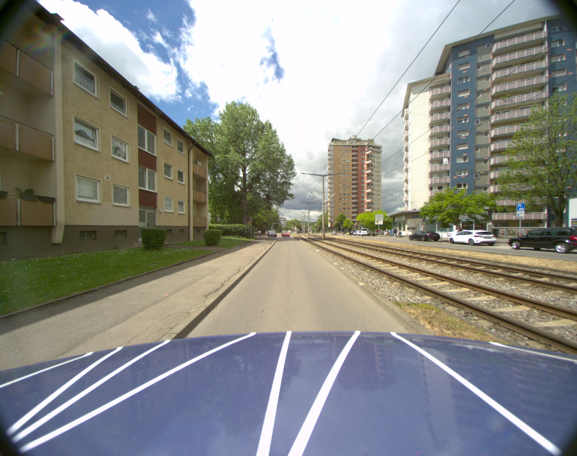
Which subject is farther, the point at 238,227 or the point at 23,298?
the point at 238,227

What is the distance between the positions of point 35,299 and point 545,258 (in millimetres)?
20771

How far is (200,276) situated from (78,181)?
903cm

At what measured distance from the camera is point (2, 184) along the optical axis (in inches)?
310

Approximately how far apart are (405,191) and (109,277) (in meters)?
62.1

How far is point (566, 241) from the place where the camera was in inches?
498

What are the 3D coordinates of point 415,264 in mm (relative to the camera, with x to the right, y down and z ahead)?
(6295, 1686, 10105)

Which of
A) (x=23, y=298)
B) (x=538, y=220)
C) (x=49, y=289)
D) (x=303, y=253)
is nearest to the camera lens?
(x=23, y=298)

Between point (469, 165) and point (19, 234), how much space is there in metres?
60.3

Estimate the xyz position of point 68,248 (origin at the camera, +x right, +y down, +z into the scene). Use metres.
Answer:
(-10.16, 0.84, 9.32)

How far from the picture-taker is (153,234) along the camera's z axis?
1062 centimetres

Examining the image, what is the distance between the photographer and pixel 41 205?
321 inches

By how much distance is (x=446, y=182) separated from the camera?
43.9 metres

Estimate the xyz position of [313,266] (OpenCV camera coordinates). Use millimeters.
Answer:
(1091, 1605, 9052)

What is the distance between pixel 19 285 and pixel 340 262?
10537 millimetres

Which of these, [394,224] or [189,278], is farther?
[394,224]

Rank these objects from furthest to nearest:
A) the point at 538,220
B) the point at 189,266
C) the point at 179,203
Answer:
the point at 538,220 → the point at 179,203 → the point at 189,266

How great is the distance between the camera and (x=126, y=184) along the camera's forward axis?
41.1 feet

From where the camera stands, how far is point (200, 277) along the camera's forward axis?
662cm

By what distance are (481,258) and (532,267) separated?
219 cm

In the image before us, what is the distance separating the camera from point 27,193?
8.55 metres

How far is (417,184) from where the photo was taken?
47260mm
